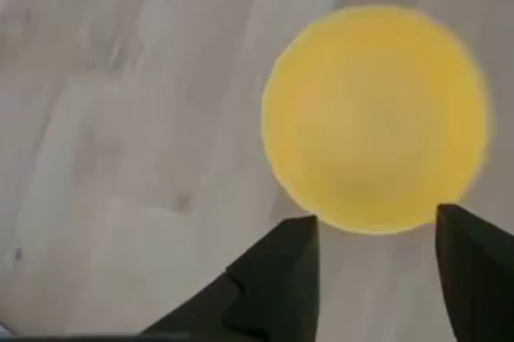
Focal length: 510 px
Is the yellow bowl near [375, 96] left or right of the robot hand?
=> right
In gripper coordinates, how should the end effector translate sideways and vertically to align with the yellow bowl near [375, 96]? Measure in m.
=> 0.019 meters to the right; 0.026 meters down
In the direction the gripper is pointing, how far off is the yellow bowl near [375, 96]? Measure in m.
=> 0.196 meters
